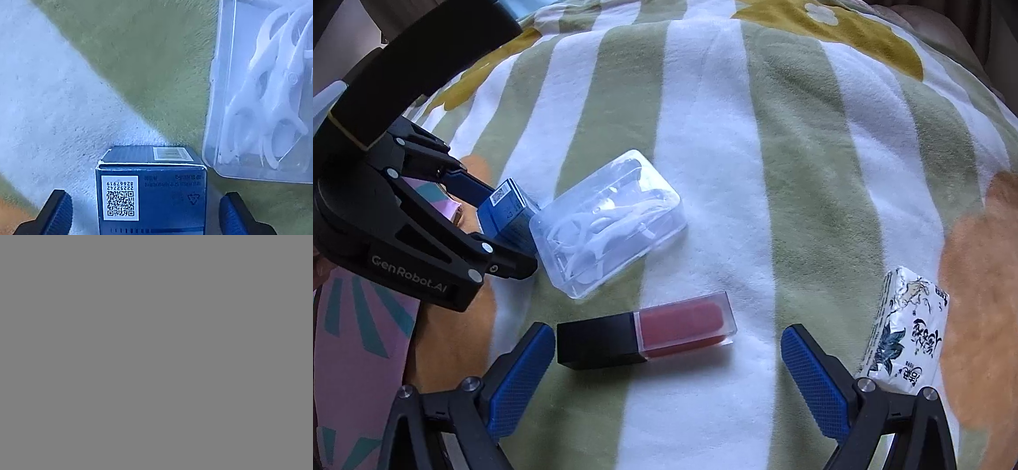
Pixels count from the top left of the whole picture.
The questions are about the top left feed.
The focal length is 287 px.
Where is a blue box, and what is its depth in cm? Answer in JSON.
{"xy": [152, 207], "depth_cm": 9.0}
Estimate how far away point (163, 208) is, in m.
0.09
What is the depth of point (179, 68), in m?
0.12
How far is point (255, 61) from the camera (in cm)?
11.3
